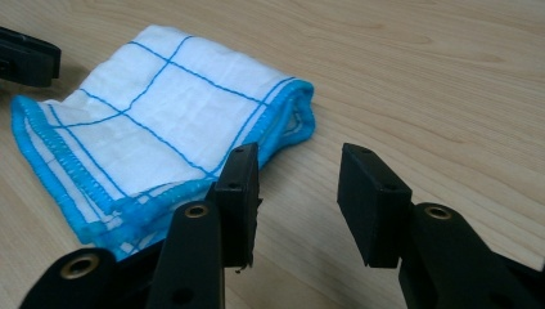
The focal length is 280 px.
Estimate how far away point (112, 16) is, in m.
0.29
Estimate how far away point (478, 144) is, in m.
0.16
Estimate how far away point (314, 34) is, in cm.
24.0
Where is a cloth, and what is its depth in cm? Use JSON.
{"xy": [148, 116], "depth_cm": 16.2}
